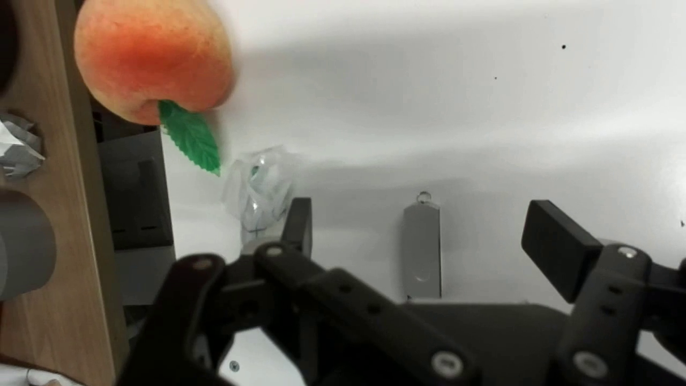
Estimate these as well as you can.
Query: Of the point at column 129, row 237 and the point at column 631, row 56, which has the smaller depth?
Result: The point at column 631, row 56
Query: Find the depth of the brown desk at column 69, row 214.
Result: ~41.1 centimetres
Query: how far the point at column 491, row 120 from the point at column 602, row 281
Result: ~11.1 centimetres
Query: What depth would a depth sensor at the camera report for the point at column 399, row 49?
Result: ~20.0 centimetres
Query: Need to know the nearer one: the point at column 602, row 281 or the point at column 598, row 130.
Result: The point at column 602, row 281
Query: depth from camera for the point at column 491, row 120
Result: ~18.9 centimetres
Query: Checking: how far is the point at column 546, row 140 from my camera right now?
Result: ~18.3 centimetres
